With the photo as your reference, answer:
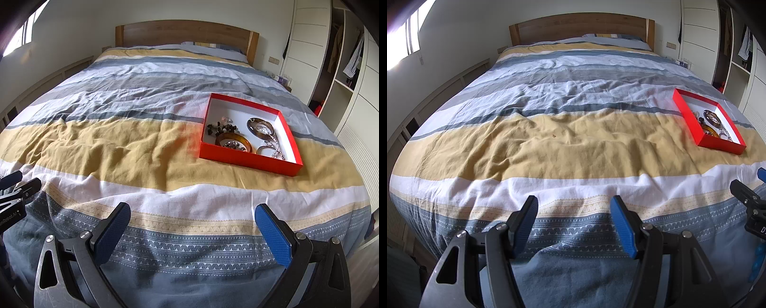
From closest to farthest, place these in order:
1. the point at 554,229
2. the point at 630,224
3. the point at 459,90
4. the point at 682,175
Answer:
1. the point at 630,224
2. the point at 554,229
3. the point at 682,175
4. the point at 459,90

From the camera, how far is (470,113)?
1.165 feet

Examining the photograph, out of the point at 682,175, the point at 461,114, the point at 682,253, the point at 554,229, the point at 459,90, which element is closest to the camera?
the point at 682,253

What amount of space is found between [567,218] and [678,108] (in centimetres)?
39.8

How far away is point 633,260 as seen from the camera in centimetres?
11.5

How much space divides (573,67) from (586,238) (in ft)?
2.122

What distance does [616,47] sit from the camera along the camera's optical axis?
107.6cm

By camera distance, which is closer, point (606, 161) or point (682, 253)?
point (682, 253)

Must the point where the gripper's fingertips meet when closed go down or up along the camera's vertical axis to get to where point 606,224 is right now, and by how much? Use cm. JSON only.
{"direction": "down", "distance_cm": 3.0}

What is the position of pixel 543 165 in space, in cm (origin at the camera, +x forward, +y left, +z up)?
(20.8, 4.5, -0.9)

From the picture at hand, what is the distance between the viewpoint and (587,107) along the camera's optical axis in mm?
311

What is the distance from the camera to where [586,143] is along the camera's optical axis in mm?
219

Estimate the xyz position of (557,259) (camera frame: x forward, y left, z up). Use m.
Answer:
(0.117, 0.017, -0.098)

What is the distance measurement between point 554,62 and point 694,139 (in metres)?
0.775

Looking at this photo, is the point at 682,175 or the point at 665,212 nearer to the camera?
the point at 665,212

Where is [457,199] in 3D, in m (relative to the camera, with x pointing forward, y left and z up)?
(0.173, 0.190, -0.064)

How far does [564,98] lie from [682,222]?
14.08 inches

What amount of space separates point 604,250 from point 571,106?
0.957 ft

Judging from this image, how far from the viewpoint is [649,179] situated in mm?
176

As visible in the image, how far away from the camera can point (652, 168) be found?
19.4 cm

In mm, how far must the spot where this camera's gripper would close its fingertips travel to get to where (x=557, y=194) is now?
37

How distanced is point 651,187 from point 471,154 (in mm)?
303

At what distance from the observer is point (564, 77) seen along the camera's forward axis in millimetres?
465

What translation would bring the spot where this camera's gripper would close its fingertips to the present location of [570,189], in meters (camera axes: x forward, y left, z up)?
(0.035, 0.004, 0.001)

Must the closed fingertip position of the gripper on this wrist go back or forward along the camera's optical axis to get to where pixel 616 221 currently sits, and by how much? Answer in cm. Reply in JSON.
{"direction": "back", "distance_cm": 3.3}

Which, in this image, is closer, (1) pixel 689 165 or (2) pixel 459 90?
(1) pixel 689 165

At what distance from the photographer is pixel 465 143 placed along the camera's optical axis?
26.5cm
